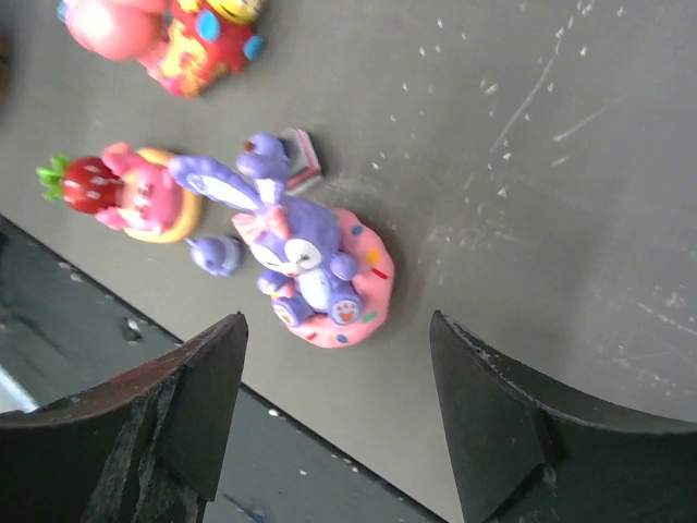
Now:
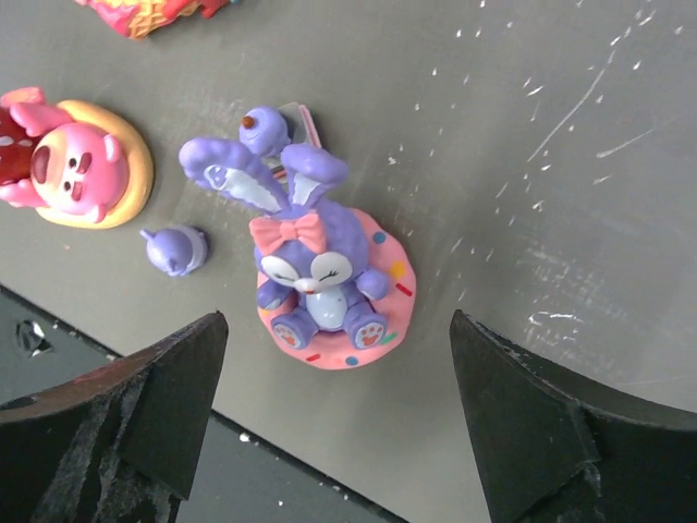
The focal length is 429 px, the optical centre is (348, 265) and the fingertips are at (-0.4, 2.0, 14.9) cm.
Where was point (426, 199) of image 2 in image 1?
[405, 196]
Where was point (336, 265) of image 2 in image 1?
[304, 249]
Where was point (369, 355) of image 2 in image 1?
[357, 334]
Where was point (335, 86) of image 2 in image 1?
[329, 111]
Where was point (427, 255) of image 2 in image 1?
[410, 245]
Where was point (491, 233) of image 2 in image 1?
[463, 221]
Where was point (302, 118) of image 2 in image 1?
[297, 139]
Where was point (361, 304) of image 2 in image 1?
[343, 287]
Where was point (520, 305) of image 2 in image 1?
[489, 286]
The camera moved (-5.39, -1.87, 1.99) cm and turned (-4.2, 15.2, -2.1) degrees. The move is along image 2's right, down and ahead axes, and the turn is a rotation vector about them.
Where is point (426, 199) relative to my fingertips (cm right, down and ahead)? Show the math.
Same point in image 1: (405, 196)
Lens distortion: small
Corrected for the turn = (405, 196) rotated by (4.2, -15.2, 2.1) degrees = (294, 163)
Parallax in x = 294 - 426 = -132 px
Pixels from centre = 294 - 348 = -54 px
Depth = (focal length * move right - pixels from centre * move ahead) / parallax = (429 * (-5.39) - (-54) * 1.99) / (-132) = (-2312.31 - (-107.46)) / (-132) = -2204.85 / (-132) = 16.7 cm
Right of the camera = (x - centre x) * depth / focal length = (426 - 348) * 16.7 / 429 = 3.0 cm
Down from the camera = (y - centre y) * depth / focal length = (199 - 265) * 16.7 / 429 = -2.6 cm
Offset = (right, down, depth) - fingertips = (3.0, -2.6, 16.7) - (-0.4, 2.0, 14.9) = (3.4, -4.6, 1.8) cm
Between the fingers? no
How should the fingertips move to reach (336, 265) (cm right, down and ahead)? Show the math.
Same point in image 1: (304, 249)
Lens distortion: small
Corrected for the turn = (304, 249) rotated by (4.2, -15.2, 2.1) degrees = (183, 211)
Parallax in x = 183 - 336 = -153 px
Pixels from centre = 183 - 348 = -165 px
Depth = (focal length * move right - pixels from centre * move ahead) / parallax = (429 * (-5.39) - (-165) * 1.99) / (-153) = (-2312.31 - (-328.35)) / (-153) = -1983.96 / (-153) = 13.0 cm
Right of the camera = (x - centre x) * depth / focal length = (336 - 348) * 13.0 / 429 = -0.4 cm
Down from the camera = (y - centre y) * depth / focal length = (265 - 265) * 13.0 / 429 = 0.0 cm
Offset = (right, down, depth) - fingertips = (-0.4, 0.0, 13.0) - (-0.4, 2.0, 14.9) = (0.0, -2.0, -1.9) cm
Between the fingers? no
